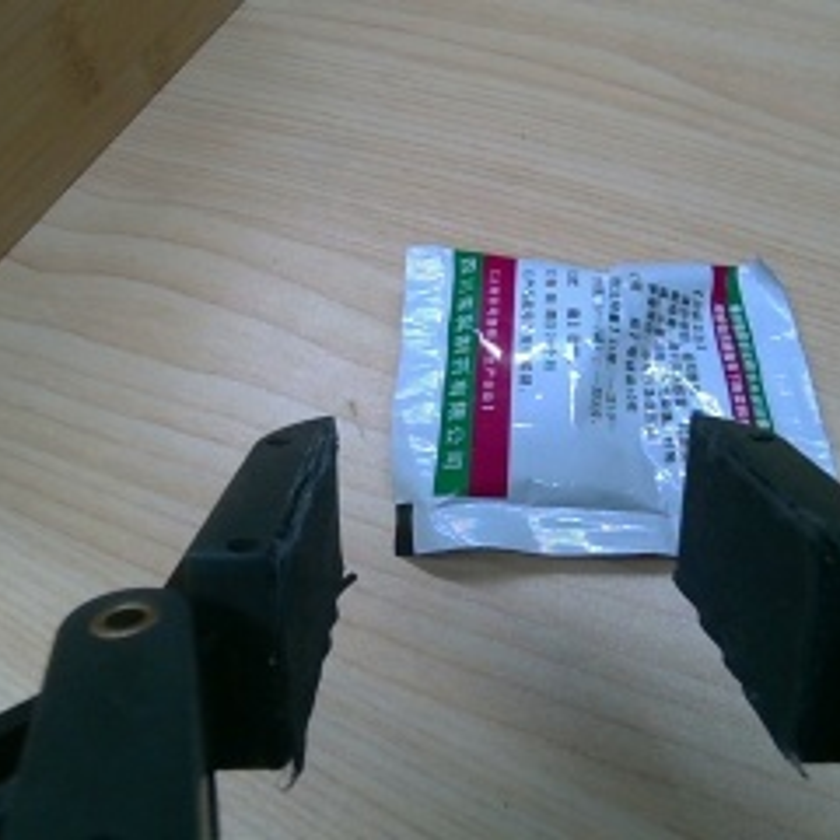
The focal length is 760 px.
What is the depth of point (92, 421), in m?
0.166
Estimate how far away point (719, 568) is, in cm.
8.8
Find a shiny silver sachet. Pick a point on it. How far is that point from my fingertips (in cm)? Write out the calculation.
Where the fingertips would meet: pixel (506, 464), depth ≈ 11.2 cm
Shiny silver sachet: pixel (600, 397), depth ≈ 14.6 cm
Ahead = object depth - fingertip depth = 14.6 - 11.2 = 3.4 cm
Right of the fingertips ≈ 2.1 cm
Down from the fingertips ≈ -1.1 cm
Total distance = sqrt(ahead^2 + right^2 + down^2) = sqrt(3.4^2 + 2.1^2 + (-1.1)^2) = 4.1 cm
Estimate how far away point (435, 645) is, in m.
0.134
